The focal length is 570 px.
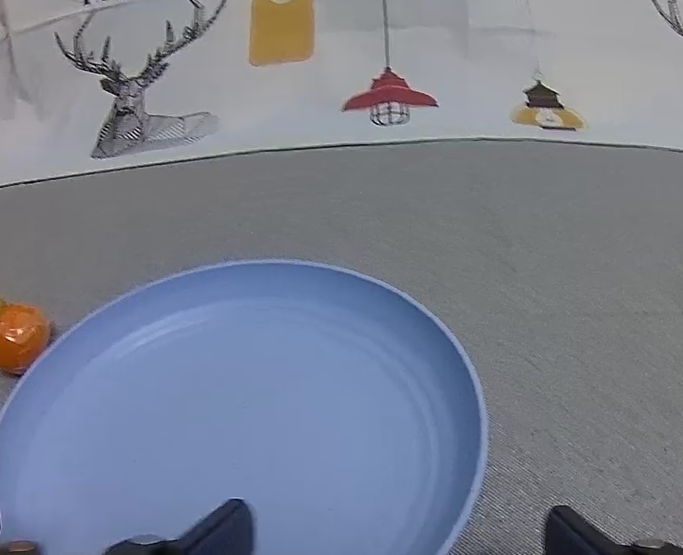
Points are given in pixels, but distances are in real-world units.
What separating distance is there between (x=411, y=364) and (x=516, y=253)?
0.390 ft

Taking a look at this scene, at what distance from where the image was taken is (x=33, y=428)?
0.726ft

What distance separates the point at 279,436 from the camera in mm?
223

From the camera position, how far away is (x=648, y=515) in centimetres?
17.8

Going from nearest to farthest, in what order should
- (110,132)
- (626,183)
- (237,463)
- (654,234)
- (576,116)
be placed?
1. (237,463)
2. (654,234)
3. (626,183)
4. (576,116)
5. (110,132)

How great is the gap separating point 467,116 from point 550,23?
14.3 centimetres

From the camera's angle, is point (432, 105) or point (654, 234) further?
point (432, 105)

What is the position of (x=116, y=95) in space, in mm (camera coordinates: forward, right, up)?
(540, -228, 191)

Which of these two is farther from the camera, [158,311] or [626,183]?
[626,183]

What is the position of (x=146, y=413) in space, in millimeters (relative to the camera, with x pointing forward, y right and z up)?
(239, -86, -56)

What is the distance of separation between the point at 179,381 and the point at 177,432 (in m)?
0.03

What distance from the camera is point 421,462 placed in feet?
0.67

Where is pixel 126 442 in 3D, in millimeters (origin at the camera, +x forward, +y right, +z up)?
(227, -93, -66)

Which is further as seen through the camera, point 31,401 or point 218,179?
point 218,179

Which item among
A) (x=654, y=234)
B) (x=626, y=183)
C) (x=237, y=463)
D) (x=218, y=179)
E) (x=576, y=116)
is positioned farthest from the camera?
(x=576, y=116)

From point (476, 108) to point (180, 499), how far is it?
0.40 metres

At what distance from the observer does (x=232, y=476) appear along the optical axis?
0.686 feet

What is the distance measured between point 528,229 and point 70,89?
0.49m

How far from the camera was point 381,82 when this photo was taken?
0.50 metres

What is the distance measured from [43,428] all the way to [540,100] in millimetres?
459

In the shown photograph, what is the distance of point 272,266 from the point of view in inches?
11.08

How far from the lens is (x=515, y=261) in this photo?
12.37 inches

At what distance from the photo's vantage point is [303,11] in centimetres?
52.0
